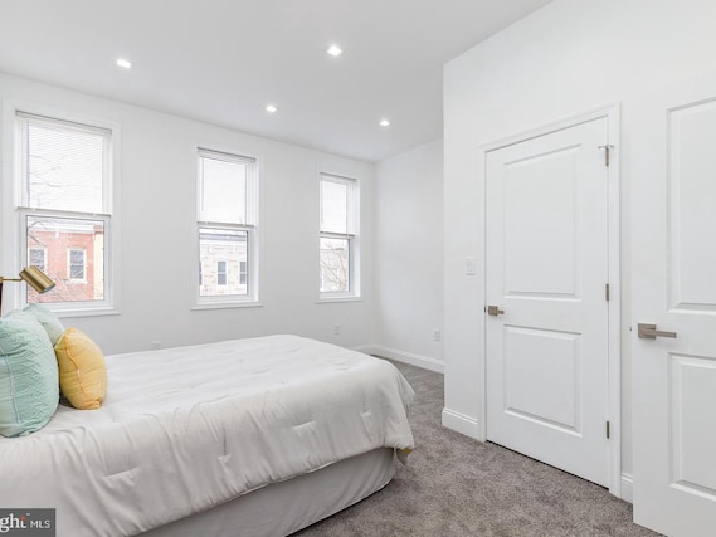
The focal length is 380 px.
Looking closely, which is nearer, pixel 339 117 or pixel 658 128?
pixel 658 128

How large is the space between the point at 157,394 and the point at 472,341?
198cm

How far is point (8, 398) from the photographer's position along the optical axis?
130 cm

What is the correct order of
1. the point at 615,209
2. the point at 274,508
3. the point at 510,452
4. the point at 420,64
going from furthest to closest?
the point at 420,64 > the point at 510,452 > the point at 615,209 > the point at 274,508

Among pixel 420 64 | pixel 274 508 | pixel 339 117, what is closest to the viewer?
pixel 274 508

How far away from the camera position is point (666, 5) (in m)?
1.81

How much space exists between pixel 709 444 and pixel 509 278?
1.25m

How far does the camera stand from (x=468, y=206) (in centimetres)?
276

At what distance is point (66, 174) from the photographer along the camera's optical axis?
11.5 feet

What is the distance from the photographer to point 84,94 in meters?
3.50

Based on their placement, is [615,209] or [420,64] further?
[420,64]

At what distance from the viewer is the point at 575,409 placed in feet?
7.05

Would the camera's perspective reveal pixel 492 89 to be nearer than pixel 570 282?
No

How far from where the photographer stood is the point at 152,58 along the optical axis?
2.92 meters

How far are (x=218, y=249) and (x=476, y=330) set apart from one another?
3.01 metres

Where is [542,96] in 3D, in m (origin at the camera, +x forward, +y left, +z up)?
(2.32, -1.15, 1.07)

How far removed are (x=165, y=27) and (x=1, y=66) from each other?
1.58 meters

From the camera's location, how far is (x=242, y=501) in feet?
5.16

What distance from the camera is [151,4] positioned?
2355 millimetres

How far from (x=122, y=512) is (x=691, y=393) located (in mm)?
2271

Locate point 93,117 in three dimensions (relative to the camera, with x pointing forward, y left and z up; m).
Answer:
(3.54, 2.39, 1.37)

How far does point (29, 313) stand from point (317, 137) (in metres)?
3.44

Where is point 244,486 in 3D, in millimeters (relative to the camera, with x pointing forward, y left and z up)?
(1514, 444, -857)
